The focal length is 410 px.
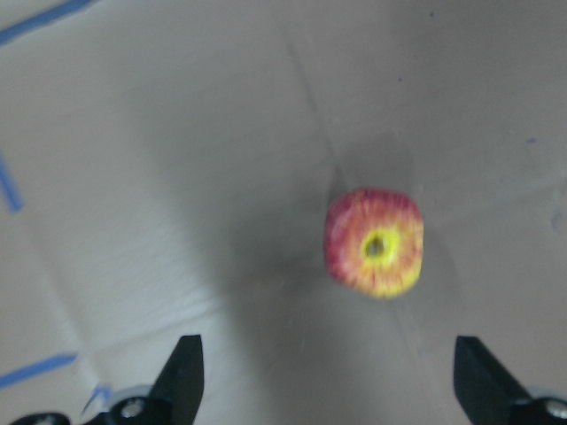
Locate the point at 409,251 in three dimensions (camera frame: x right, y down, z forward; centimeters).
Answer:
(8.0, 2.6, 26.8)

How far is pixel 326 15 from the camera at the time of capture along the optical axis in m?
0.313

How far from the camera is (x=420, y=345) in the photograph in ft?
1.111

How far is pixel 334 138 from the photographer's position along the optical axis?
0.323 meters

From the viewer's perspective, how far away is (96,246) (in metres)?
0.332

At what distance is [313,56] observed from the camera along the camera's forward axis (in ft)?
1.039

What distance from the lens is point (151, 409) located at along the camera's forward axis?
0.105 metres

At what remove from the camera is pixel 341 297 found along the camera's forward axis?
1.098ft

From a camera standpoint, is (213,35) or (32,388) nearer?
(213,35)

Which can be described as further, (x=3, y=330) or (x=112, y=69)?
(x=3, y=330)

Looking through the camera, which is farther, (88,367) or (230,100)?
(88,367)

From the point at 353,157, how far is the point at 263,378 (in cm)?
19.7

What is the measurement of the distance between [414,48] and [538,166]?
136 millimetres

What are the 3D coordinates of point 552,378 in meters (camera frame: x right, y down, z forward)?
(0.222, 0.140, 0.342)

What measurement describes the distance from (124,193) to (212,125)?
0.089 m

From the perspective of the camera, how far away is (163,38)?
0.315 meters

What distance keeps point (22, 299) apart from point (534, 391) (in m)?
0.426

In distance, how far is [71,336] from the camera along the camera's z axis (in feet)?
1.112

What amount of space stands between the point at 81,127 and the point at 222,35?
132mm

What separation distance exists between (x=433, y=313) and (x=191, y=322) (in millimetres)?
199

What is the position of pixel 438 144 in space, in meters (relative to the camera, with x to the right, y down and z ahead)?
(0.120, -0.053, 0.323)
